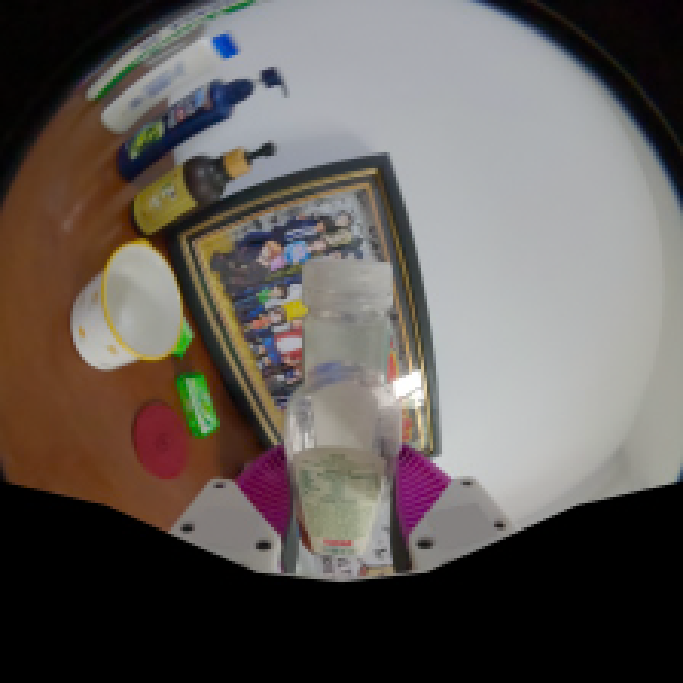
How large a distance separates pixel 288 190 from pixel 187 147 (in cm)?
25.1

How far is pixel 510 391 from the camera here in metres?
0.540

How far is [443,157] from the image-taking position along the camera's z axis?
34.2cm

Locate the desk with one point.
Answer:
[92, 199]

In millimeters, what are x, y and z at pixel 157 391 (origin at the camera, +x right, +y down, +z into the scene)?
(-217, 60, 250)

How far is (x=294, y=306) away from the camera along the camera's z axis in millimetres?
381

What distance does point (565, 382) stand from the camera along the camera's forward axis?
54.5cm

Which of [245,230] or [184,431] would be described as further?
[245,230]

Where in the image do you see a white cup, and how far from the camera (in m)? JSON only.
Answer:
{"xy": [126, 303], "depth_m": 0.191}

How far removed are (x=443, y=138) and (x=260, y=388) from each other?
1.742ft

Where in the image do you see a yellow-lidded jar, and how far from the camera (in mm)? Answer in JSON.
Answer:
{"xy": [169, 196], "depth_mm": 217}

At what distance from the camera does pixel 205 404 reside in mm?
310

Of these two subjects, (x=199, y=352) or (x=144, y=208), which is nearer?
(x=144, y=208)

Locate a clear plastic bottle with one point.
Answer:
(339, 382)

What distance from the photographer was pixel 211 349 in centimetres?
37.0

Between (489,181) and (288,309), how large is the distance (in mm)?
416

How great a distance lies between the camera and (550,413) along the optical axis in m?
0.586

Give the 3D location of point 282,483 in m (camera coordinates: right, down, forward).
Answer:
(-0.026, 0.061, 0.099)

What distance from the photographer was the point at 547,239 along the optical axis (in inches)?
15.47

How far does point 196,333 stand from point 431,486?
1.237 ft

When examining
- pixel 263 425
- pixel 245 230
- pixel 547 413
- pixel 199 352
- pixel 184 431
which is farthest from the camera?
pixel 547 413
